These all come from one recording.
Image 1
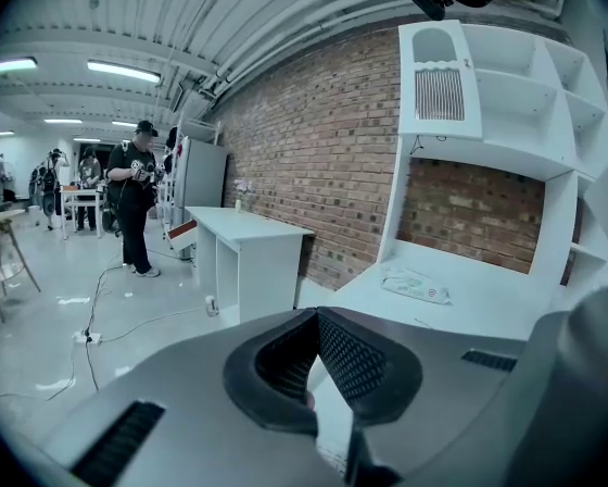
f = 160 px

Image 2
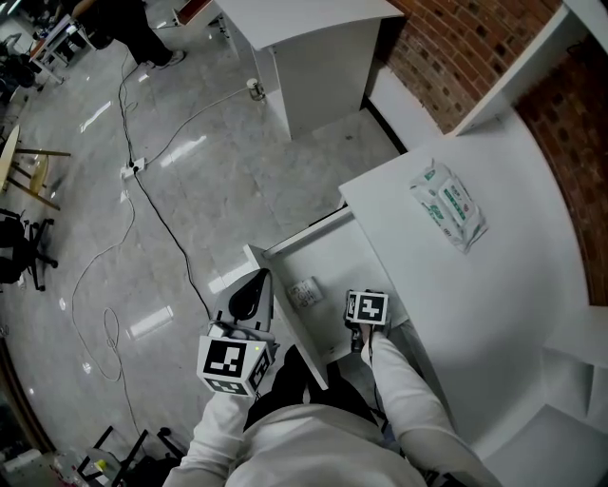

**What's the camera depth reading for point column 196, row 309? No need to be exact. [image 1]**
About 113 centimetres

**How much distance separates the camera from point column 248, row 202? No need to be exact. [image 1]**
About 167 centimetres

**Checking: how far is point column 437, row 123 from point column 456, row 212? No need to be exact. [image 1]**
About 45 centimetres

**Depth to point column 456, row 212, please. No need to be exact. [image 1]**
About 60 centimetres

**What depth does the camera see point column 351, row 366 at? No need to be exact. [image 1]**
About 8 centimetres

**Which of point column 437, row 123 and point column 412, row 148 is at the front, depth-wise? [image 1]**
Point column 437, row 123

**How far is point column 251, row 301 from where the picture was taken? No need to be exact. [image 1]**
About 89 centimetres

